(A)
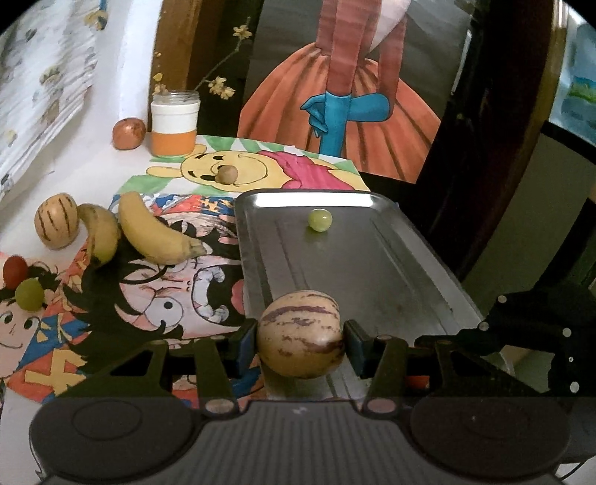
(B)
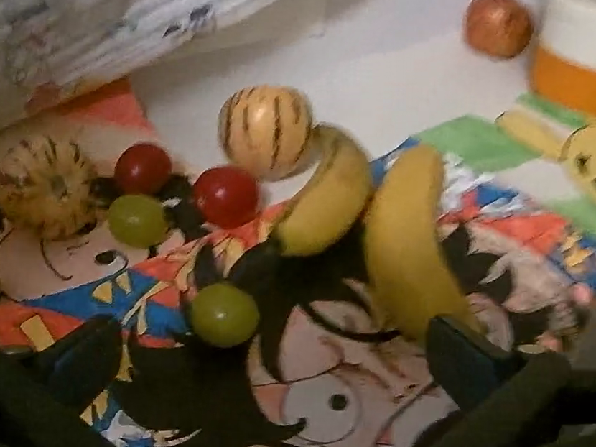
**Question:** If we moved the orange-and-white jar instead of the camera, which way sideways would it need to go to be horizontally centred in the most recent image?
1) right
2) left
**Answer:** 2

